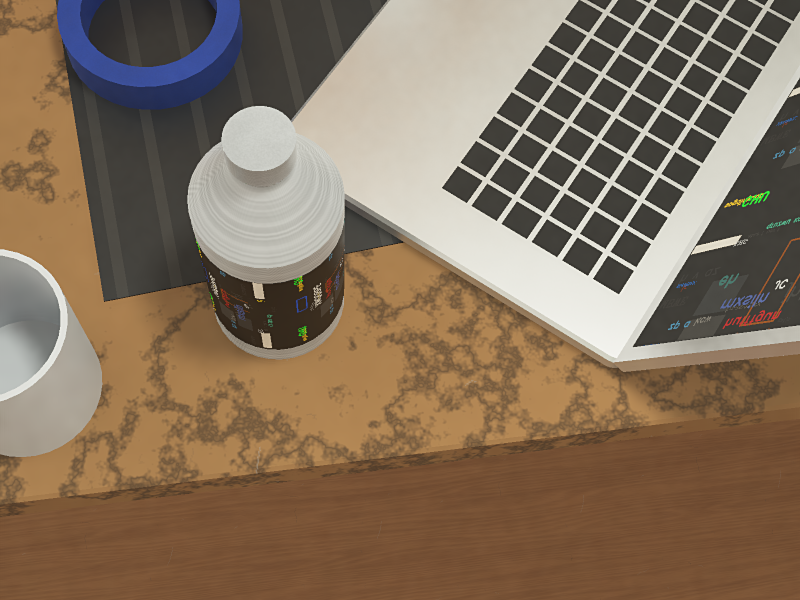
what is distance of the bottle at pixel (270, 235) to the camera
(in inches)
20.6
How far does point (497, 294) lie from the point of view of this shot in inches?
25.7
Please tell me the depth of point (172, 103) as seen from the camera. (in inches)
27.3
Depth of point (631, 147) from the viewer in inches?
27.0
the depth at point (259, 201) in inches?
20.2
